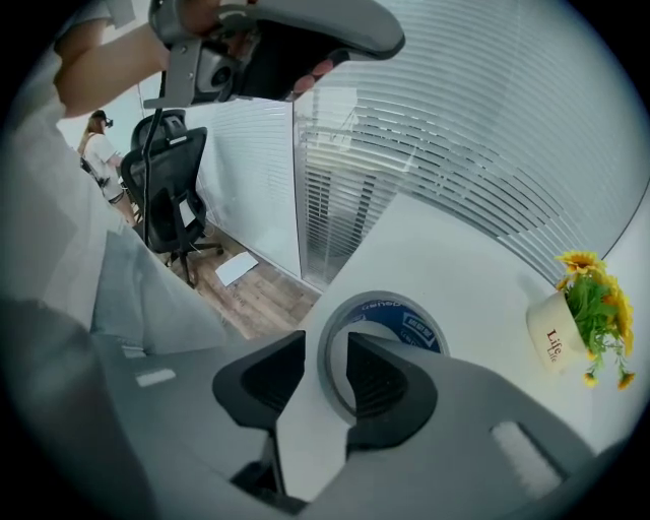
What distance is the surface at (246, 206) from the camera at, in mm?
883 mm from the camera.
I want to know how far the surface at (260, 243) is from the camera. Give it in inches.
41.4 in.
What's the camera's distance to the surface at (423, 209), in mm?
That's 310 mm.
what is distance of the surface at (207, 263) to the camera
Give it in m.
1.132 m from the camera.
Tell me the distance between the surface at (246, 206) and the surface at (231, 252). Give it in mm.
Roughly 537 mm.
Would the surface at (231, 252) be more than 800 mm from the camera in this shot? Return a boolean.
true
